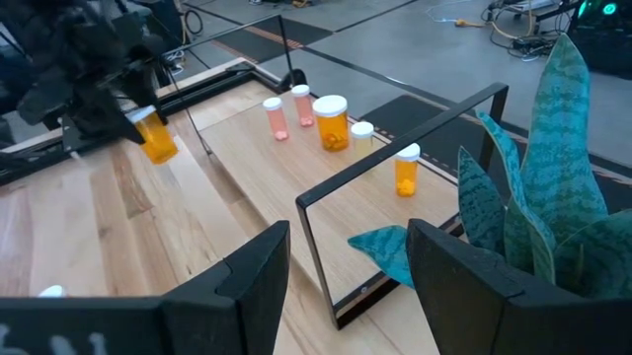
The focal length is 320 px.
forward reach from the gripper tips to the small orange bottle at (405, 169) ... 23cm
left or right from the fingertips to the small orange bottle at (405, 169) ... right
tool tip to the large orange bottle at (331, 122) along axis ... 32cm
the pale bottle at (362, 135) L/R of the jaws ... right
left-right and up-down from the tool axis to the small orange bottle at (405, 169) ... 8cm to the right and 6cm down
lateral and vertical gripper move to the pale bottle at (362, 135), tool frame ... 4cm to the right and 3cm down
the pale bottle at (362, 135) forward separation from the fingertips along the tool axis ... 28cm
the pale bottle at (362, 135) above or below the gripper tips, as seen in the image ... above
